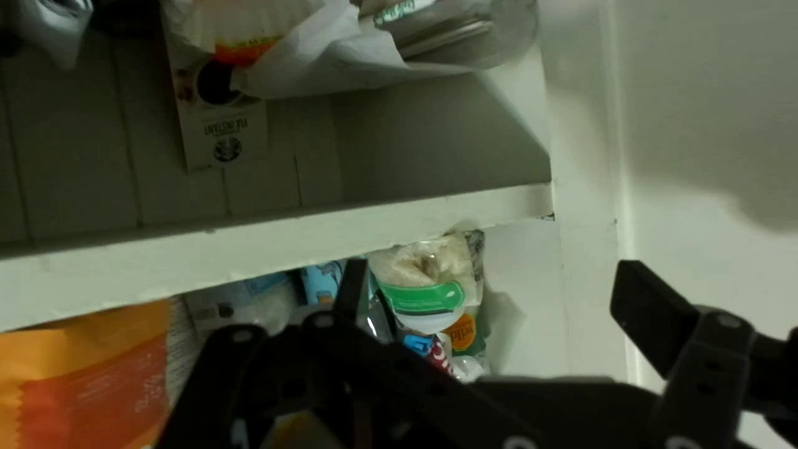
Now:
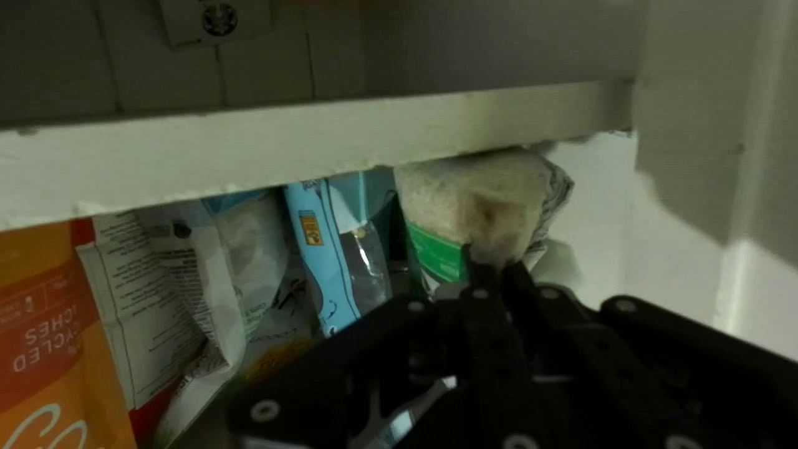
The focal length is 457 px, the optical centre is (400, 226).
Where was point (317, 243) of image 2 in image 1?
hidden
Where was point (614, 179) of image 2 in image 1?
[548, 252]
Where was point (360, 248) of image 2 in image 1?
[367, 317]
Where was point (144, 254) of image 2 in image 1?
[187, 336]
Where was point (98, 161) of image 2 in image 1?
[244, 245]
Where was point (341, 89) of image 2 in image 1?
[323, 198]
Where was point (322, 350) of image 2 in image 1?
on the gripper
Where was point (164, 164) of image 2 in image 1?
[277, 247]
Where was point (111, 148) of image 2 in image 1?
[251, 238]
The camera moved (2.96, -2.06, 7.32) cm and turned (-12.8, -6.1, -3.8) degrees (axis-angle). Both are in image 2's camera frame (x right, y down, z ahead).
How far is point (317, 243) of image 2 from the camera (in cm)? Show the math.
In image 1: hidden, so can't triangulate
Estimated depth ~ 23.8 cm
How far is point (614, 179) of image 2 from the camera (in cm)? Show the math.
In image 1: (548, 252)
Lens distortion: small
With the camera's turn undone = (548, 252) rotated by (12.8, 6.1, 3.8) degrees = (607, 160)
Shift in y = 160 - 179 = -19 px
Pixels from centre = 160 - 226 = -66 px
Depth = (focal length * move down - pixels from centre * move ahead) / shift = (457 * (-2.06) - (-66) * 7.32) / (-19) = (-941.42 - (-483.12)) / (-19) = -458.3 / (-19) = 24.1 cm
